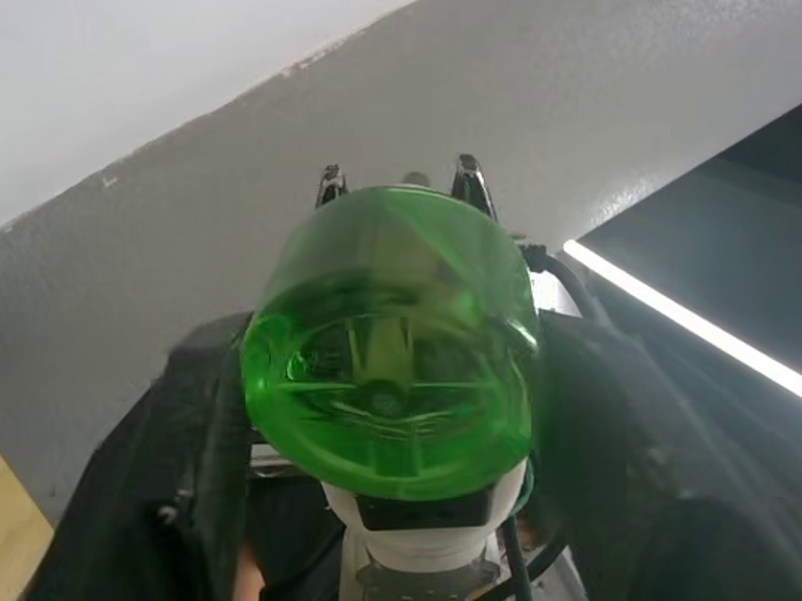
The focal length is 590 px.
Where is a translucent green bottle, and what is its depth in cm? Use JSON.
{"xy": [389, 348], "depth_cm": 7.9}
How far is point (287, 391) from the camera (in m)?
0.084
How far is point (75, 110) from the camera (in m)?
0.448
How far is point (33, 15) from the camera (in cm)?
29.4
